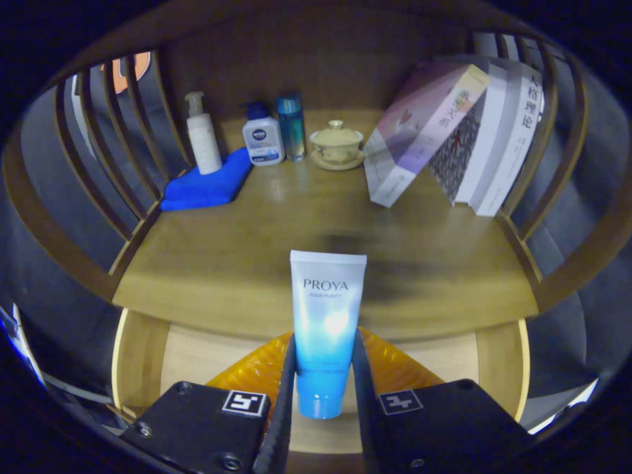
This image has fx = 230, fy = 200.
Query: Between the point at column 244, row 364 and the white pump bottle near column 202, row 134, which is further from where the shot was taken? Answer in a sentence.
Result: In this photo, of the white pump bottle near column 202, row 134 and the point at column 244, row 364, the more distant one is the white pump bottle near column 202, row 134.
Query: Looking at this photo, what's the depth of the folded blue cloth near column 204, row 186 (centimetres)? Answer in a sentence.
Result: In this image, the depth of the folded blue cloth near column 204, row 186 is roughly 30.1 cm.
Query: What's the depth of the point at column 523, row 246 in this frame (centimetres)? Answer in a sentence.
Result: Looking through the camera, the point at column 523, row 246 is about 18.8 cm away.
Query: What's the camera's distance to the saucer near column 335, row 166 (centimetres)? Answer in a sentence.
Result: Looking through the camera, the saucer near column 335, row 166 is about 31.9 cm away.
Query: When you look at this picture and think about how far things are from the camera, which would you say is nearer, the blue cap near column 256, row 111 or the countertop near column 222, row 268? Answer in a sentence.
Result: Between the blue cap near column 256, row 111 and the countertop near column 222, row 268, the lens is nearest to the countertop.
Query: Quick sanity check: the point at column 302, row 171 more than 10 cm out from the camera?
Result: Yes.
